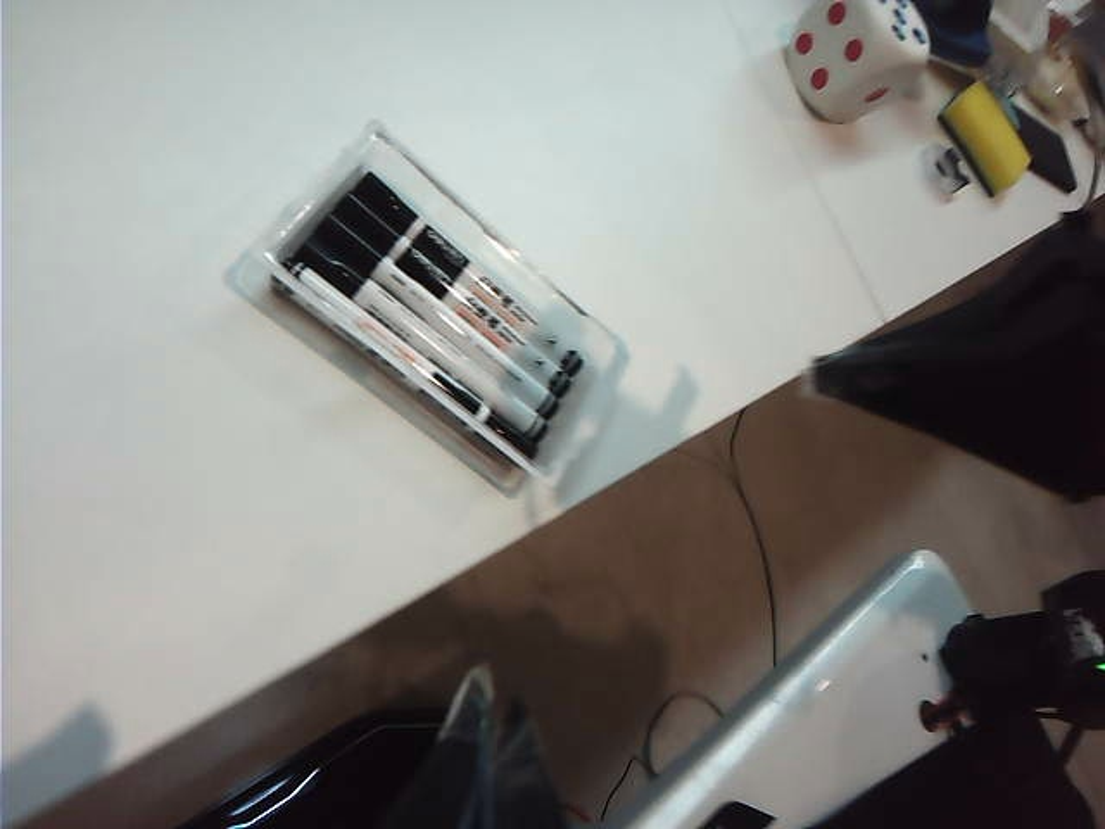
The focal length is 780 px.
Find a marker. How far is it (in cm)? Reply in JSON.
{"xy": [458, 272], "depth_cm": 38.9}
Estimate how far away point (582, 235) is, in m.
0.469
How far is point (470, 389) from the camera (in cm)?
37.4
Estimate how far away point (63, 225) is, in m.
0.308
